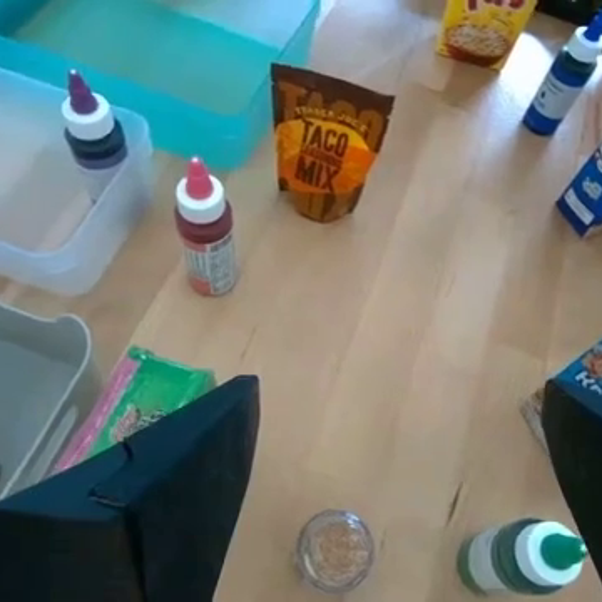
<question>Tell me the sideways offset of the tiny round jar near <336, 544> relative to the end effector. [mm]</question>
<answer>left by 17 mm</answer>
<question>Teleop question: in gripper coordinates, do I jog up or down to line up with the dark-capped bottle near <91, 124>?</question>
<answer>up</answer>
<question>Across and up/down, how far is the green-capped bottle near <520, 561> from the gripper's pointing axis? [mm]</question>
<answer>right by 70 mm, down by 144 mm</answer>
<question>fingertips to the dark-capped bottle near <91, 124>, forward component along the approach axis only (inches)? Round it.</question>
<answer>10 in</answer>
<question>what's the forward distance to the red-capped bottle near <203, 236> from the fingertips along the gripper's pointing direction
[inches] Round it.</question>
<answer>9 in</answer>
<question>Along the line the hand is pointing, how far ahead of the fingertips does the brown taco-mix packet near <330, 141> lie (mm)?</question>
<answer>291 mm</answer>
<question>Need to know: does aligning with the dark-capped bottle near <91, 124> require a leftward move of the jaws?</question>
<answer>yes</answer>
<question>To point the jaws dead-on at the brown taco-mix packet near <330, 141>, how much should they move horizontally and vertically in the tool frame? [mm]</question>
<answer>left by 24 mm, up by 35 mm</answer>
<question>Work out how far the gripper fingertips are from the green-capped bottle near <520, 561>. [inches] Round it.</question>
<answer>7 in</answer>
